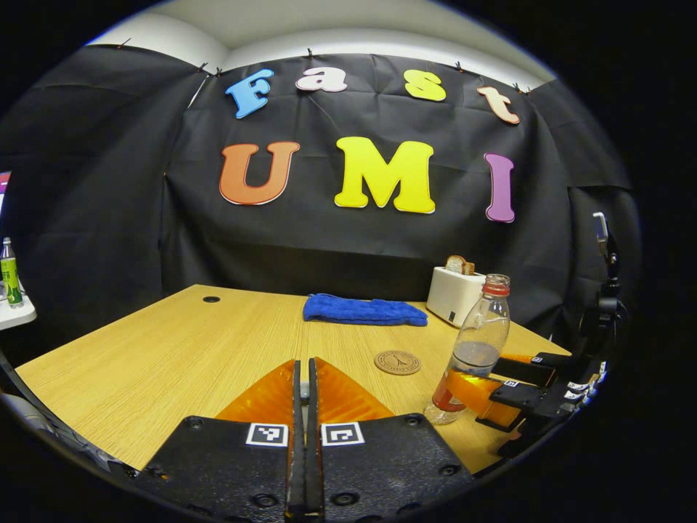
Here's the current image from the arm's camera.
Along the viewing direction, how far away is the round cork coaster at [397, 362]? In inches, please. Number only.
14.9
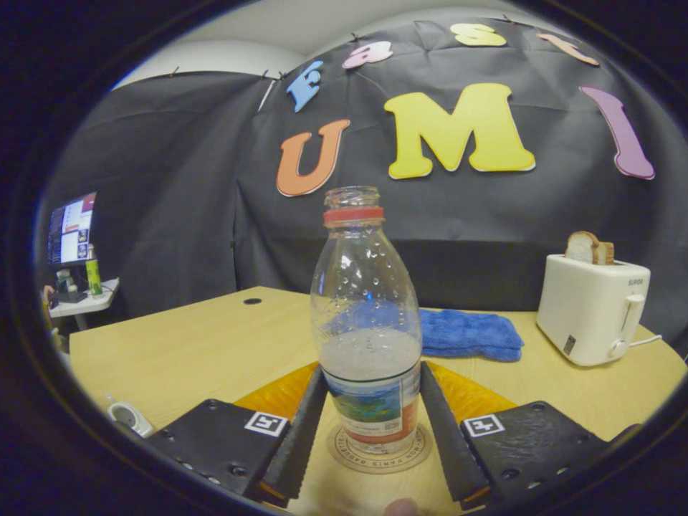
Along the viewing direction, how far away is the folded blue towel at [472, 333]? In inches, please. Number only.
12.9
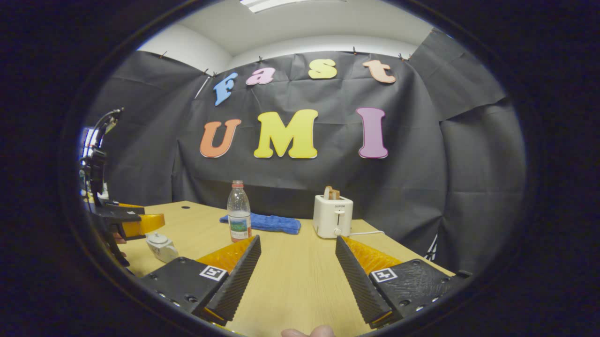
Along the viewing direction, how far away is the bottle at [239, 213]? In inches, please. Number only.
13.6
